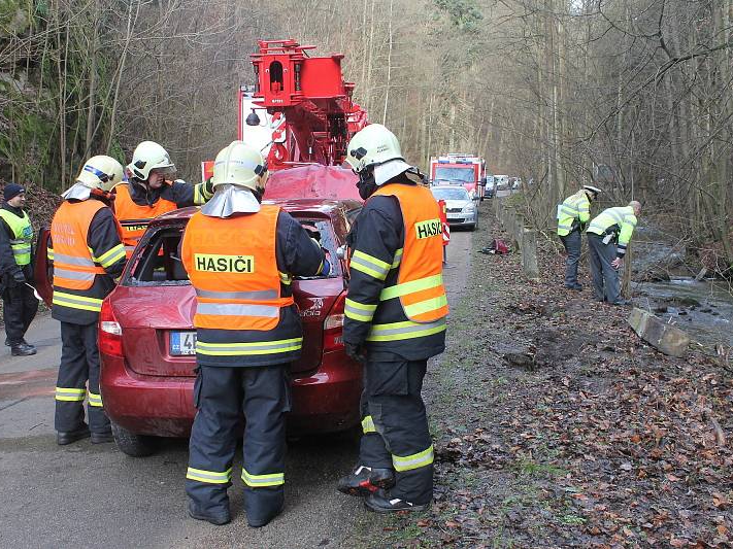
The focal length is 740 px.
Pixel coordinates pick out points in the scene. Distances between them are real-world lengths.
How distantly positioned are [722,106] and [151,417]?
11.1 metres

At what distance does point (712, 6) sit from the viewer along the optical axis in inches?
383

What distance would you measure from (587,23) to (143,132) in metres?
14.1

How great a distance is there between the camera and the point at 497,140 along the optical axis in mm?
25466

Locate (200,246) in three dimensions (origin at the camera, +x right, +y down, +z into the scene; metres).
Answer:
(-0.87, -0.15, 3.90)

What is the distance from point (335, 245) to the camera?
4750mm

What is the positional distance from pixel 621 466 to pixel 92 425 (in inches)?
142

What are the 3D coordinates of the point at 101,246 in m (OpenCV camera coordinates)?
(-1.82, -0.19, 5.10)

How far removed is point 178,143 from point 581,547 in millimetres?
23069

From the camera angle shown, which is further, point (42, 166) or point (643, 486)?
point (42, 166)

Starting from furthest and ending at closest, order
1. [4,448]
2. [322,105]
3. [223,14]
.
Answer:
[223,14] → [322,105] → [4,448]

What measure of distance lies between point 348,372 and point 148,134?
1994 cm

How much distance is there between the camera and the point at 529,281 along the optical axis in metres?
13.4

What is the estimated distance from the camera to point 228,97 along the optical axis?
26.2 m

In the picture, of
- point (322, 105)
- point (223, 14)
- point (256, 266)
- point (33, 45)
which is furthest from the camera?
point (223, 14)

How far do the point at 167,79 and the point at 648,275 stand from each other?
14.7 m

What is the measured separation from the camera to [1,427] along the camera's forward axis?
5639 mm

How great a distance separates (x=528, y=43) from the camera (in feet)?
64.8

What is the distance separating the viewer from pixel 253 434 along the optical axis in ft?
12.9

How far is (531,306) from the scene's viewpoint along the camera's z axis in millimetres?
10553

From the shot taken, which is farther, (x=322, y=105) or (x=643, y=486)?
(x=322, y=105)

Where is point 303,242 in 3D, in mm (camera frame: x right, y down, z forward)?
(-331, -168, 3899)
